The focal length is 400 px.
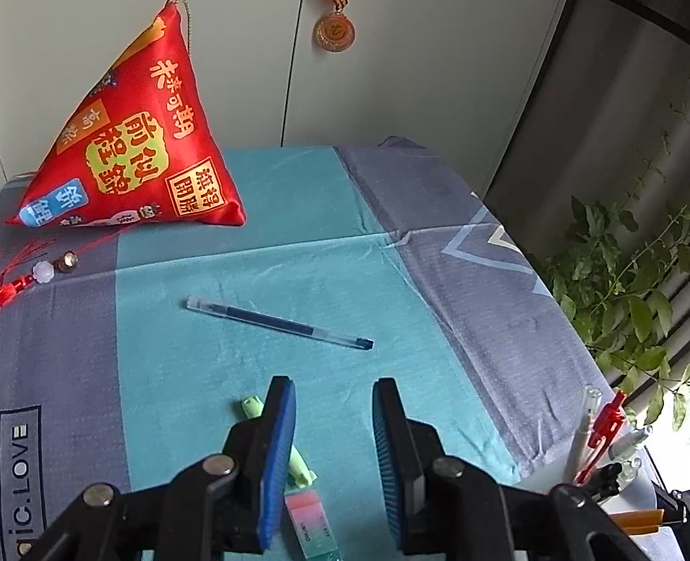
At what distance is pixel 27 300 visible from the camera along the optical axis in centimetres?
25.4

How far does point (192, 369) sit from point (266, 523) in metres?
0.209

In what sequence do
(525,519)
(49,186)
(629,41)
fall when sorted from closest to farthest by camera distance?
(525,519), (49,186), (629,41)

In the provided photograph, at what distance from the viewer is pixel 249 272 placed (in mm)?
323

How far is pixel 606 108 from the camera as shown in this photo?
0.642 metres

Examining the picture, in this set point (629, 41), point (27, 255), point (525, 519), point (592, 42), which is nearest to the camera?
point (525, 519)

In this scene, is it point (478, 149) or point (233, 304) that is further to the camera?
point (478, 149)

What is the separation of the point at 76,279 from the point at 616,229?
2.596ft

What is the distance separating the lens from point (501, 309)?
35.4 centimetres

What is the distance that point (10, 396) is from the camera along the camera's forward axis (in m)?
0.201

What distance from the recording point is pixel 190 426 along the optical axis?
0.751 ft

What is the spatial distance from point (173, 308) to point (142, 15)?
451 mm

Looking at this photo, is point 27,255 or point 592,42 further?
point 592,42

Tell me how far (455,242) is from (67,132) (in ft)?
1.222

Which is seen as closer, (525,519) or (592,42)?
(525,519)

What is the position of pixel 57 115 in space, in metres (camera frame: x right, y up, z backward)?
(-0.453, 0.265, -0.473)

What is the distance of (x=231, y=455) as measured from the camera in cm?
8.2

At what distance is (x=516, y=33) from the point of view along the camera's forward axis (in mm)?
637

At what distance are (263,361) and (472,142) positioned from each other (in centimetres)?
75.2

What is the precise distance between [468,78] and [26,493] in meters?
0.873

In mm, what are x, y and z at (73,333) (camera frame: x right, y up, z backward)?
(-204, -39, -249)

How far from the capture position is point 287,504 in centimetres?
20.1

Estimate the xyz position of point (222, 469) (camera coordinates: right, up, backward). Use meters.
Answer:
(-0.026, -0.040, -0.075)
